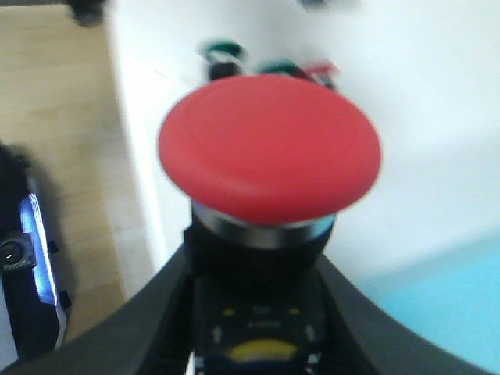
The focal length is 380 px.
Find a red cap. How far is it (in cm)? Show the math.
Location: (269, 148)
Edges: (158, 150), (380, 150)
Apparent size = 380 - 158 = 222 px
Physical size ≈ 4.4 cm
Distance = focal length * physical size / apparent size = 380 * 4.4 / 222 = 7.5 cm
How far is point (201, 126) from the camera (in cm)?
7.6
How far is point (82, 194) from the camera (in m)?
1.05
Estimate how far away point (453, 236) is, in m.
0.38
